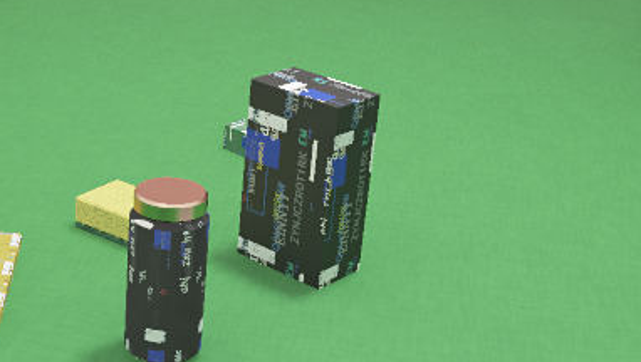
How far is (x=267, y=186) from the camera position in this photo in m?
1.072

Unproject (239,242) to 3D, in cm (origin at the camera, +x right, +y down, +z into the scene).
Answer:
(-7.6, 5.7, 111.2)

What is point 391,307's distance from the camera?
1.049m

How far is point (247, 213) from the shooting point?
1.096 m

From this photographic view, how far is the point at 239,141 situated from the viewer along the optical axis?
1.347m

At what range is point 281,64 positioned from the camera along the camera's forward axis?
170.2 cm

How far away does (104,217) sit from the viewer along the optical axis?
1.107 meters

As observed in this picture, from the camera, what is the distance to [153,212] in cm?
86.7

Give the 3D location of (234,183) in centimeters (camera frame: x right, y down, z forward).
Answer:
(-9.3, 0.3, 127.4)

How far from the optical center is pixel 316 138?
102.3 cm

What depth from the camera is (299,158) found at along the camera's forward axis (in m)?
1.040
